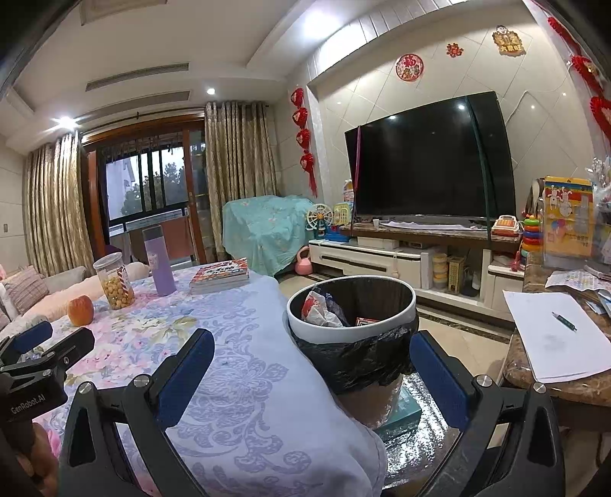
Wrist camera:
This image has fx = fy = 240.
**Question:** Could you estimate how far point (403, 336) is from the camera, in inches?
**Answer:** Maybe 10.0 inches.

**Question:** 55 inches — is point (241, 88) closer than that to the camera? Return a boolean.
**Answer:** false

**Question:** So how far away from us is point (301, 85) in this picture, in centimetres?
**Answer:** Looks like 200.6 centimetres.

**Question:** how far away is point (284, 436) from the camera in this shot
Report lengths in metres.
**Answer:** It's 0.159 metres away.

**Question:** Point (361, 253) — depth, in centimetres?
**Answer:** 159.1 centimetres, roughly.

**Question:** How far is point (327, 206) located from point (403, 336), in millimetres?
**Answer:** Around 1945 millimetres.

